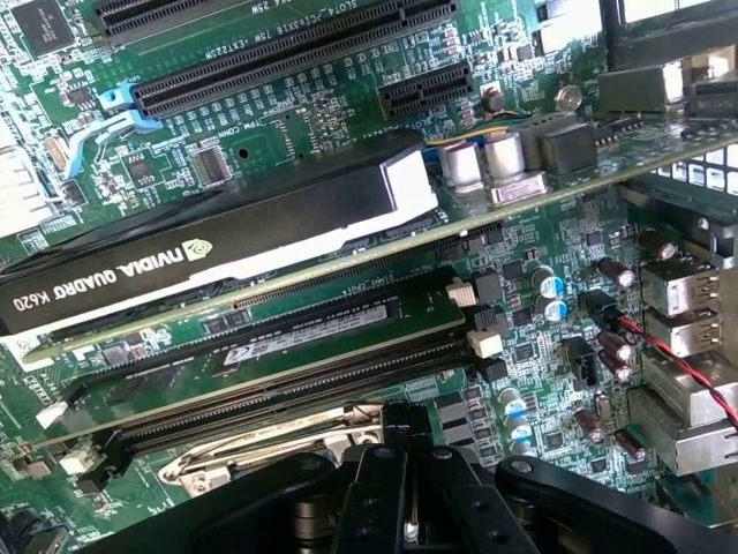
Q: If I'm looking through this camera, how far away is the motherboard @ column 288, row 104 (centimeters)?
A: Around 13.4 cm.
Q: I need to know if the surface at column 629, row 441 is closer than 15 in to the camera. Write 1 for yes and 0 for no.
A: 1
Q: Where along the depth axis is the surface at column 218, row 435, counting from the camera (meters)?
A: Roughly 0.176 m.
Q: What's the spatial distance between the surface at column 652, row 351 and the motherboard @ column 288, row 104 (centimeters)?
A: Close to 15.5 cm.
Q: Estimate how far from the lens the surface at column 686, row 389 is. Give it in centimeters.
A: It's about 14.9 cm away.
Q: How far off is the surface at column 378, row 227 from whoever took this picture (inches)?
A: Somewhere near 3.0 in.
